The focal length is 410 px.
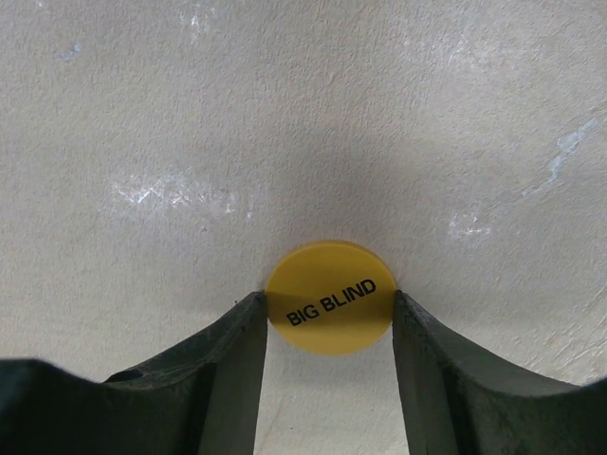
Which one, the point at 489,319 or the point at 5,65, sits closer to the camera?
the point at 5,65

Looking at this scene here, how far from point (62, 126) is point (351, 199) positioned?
0.305 feet

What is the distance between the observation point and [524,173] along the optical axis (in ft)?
0.415

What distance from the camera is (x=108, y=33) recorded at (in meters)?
0.121

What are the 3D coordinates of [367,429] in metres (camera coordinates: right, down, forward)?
(0.028, 0.089, 0.178)

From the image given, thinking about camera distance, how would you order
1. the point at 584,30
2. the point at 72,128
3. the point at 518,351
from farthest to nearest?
the point at 518,351 > the point at 72,128 > the point at 584,30

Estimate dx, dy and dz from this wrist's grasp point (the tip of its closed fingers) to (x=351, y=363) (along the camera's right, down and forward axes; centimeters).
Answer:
(0.9, 2.6, 1.6)

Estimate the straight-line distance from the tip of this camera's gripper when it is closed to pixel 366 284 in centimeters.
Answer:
1.5

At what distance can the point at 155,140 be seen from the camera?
133 millimetres

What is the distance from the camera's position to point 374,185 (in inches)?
5.21

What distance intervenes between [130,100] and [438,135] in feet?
0.308

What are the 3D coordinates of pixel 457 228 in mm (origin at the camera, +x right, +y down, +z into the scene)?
(52, 0, 136)

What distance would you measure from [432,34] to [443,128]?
2.7 cm

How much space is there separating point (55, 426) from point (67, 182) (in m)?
0.119

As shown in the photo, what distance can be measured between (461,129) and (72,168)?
12.4cm

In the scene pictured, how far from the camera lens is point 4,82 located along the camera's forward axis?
129mm

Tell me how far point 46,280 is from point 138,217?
4.7cm

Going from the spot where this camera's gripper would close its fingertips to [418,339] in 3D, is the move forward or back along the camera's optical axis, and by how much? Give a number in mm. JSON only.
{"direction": "back", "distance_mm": 50}

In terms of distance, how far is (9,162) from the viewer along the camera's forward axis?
0.140m

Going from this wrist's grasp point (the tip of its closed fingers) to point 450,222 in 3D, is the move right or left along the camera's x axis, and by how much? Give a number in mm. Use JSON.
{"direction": "right", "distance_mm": 39}

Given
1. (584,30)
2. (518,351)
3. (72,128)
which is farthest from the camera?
(518,351)

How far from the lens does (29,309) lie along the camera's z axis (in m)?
0.164

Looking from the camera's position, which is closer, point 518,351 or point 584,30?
point 584,30

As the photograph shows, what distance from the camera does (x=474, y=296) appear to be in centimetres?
14.6

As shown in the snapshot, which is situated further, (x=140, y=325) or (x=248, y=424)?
(x=140, y=325)

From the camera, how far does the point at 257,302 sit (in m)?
0.128

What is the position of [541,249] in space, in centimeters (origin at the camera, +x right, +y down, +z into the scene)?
(8.3, 0.8, 13.7)
